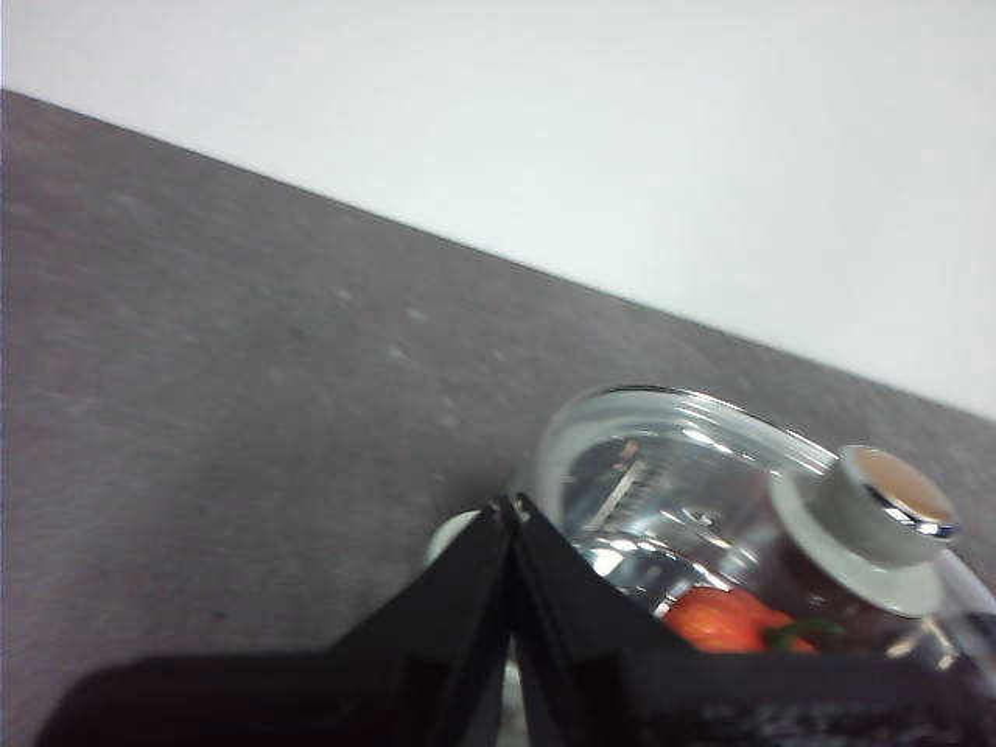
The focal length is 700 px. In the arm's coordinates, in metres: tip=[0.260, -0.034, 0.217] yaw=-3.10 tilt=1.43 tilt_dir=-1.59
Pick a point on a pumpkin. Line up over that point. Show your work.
Pumpkin: pixel (722, 617)
Spot straight below the gripper: below the image
Error right in the image ≈ 0.142 m
Error up in the image ≈ 0.110 m
Image right, in the arm's axes = (cos(yaw), sin(yaw)) = (cos(-3.10), sin(-3.10)) = (-0.999, -0.042)
Image up, in the arm's axes = (-sin(yaw), cos(yaw)) = (0.042, -0.999)
Move = error right * image right + error up * image up = 0.142 * (-0.999, -0.042) + 0.110 * (0.042, -0.999) = (-0.137, -0.116) m
New position = tip + move = (0.260, -0.034) + (-0.137, -0.116) = (0.123, -0.150) m
Length of the move = sqrt((-0.137)^2 + (-0.116)^2) = 0.180 m
Lined up before the move (within 0.02 m)? 0.180 >= 0.02, so no
